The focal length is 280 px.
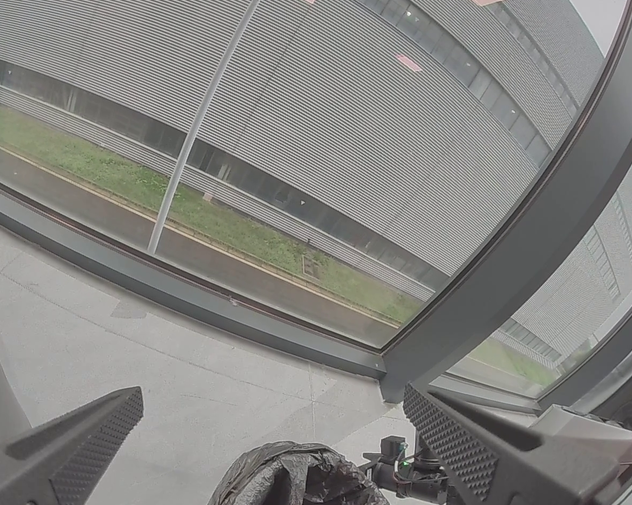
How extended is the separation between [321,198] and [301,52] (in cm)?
29.6

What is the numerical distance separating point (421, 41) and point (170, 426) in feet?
2.825

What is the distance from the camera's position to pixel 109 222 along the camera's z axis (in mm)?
549

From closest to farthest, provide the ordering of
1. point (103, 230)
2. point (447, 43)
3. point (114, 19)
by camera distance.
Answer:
point (114, 19)
point (447, 43)
point (103, 230)

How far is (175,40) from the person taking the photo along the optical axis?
386 millimetres

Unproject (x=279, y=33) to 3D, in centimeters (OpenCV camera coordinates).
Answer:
(-5.1, -39.3, 41.4)

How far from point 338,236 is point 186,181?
364 mm

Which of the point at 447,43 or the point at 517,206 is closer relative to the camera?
the point at 447,43

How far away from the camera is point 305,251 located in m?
0.660

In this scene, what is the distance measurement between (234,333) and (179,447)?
311 millimetres

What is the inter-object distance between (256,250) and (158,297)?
10.33 inches

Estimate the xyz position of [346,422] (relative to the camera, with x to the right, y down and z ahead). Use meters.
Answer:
(0.091, 0.434, 0.649)

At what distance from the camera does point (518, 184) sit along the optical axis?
63.7cm

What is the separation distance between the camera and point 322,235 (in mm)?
644

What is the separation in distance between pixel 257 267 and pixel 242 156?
0.895ft

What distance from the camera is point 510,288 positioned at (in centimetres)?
60.5

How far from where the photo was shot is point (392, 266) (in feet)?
2.347

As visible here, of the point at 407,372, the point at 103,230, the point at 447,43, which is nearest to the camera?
the point at 447,43

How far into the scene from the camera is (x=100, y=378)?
0.383 meters

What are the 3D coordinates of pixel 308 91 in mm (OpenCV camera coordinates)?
(-6, -302, 477)

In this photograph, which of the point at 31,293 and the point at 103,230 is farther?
the point at 103,230

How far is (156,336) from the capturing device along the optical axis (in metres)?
0.526
